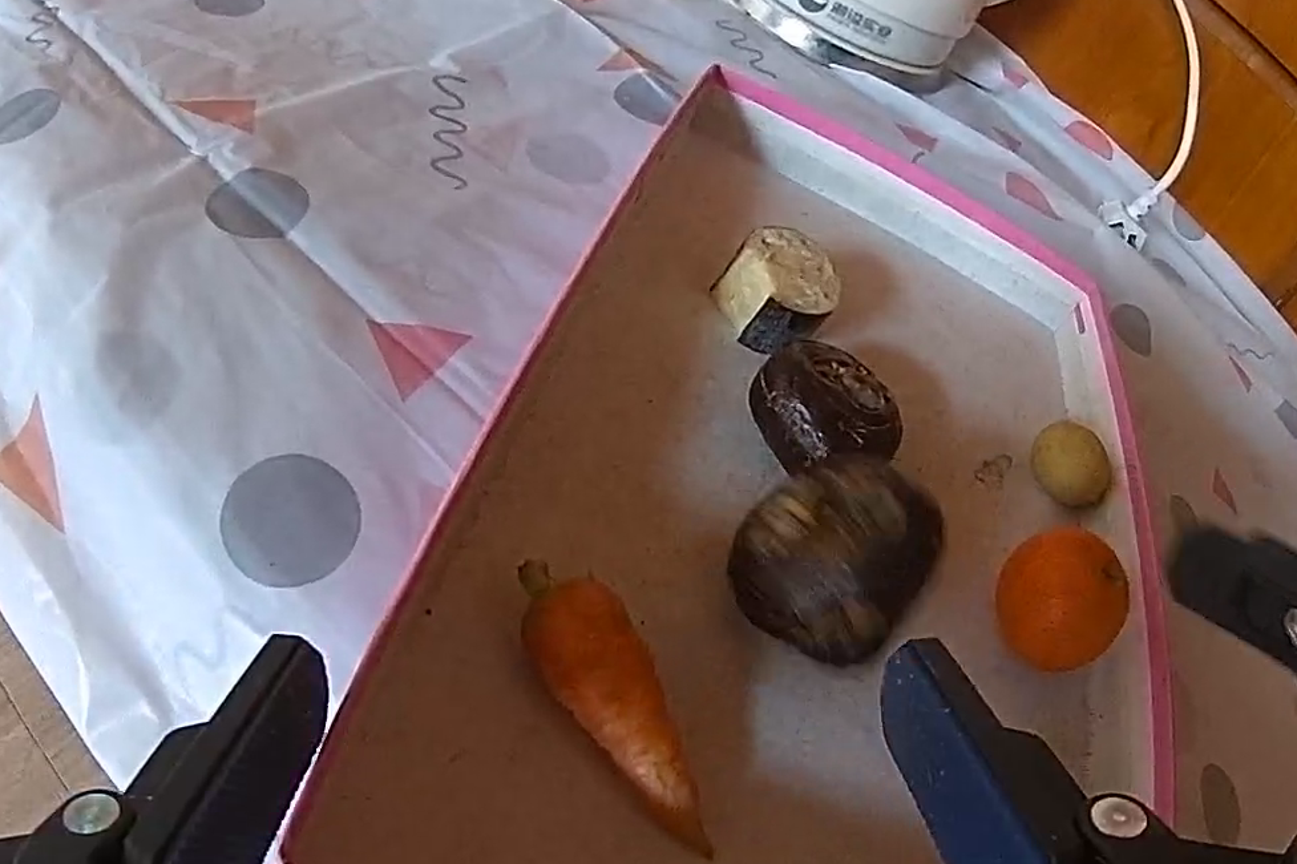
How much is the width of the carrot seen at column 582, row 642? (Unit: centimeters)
~1.6 cm

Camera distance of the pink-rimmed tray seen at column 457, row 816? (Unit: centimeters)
~13.4 cm

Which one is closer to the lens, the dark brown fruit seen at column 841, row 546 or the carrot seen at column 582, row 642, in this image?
the carrot

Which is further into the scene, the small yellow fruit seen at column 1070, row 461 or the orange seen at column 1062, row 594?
the small yellow fruit

